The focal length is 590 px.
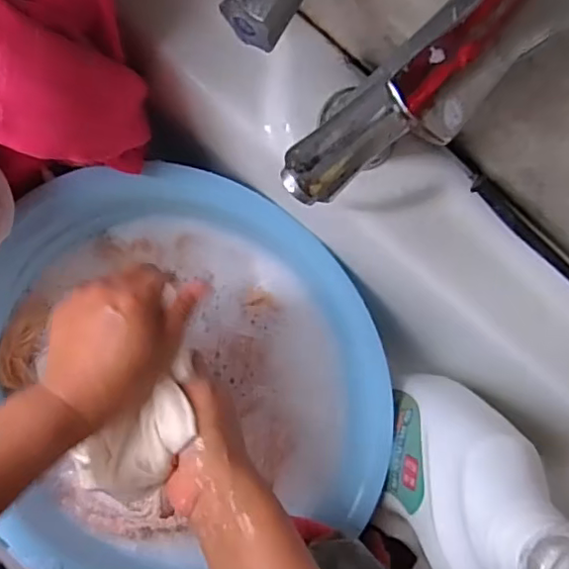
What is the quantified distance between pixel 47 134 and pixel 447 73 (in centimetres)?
25.5

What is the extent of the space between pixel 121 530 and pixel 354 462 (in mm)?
217

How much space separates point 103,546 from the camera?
486 millimetres

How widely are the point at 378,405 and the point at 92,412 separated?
10.67 inches

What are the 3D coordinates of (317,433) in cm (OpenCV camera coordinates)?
(2.9, 13.9, 54.9)

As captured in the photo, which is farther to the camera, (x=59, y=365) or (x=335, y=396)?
(x=335, y=396)

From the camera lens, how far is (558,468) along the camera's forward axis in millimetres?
511

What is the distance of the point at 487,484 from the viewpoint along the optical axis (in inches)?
16.16

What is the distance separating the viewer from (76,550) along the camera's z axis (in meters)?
0.469

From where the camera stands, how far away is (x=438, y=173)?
0.438 metres

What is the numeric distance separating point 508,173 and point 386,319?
197 mm

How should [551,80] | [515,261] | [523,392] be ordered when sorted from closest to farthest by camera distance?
1. [551,80]
2. [515,261]
3. [523,392]

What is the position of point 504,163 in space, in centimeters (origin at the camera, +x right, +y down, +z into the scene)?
(14.8, -8.2, 42.9)

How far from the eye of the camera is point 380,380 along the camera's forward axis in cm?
52.8

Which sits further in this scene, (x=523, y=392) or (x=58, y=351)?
(x=523, y=392)

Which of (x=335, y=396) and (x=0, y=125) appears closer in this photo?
(x=0, y=125)

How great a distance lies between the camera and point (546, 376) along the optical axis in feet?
1.658

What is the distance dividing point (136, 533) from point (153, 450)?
177 mm

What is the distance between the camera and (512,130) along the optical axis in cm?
39.2

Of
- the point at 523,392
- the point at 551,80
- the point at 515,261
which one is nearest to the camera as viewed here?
the point at 551,80

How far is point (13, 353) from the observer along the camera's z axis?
0.494 meters

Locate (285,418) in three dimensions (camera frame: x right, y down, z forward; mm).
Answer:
(-1, 126, 555)

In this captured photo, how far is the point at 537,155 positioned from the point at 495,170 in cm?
4.2
